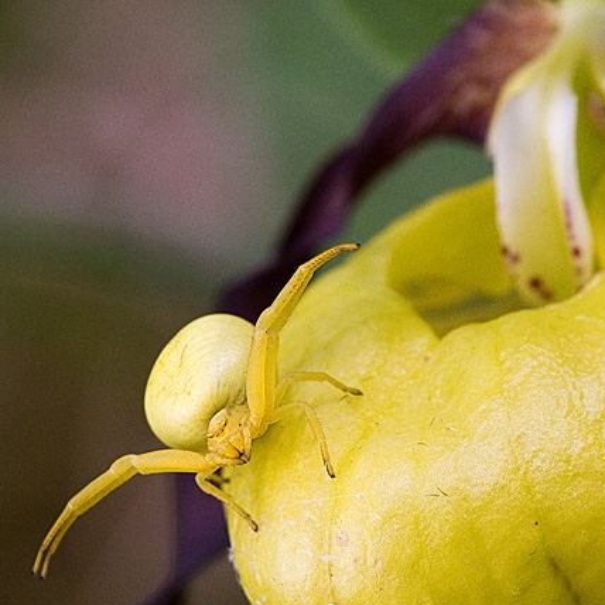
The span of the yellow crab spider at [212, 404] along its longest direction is 2.1 centimeters.
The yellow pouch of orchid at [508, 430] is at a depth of 8.3 centimeters.
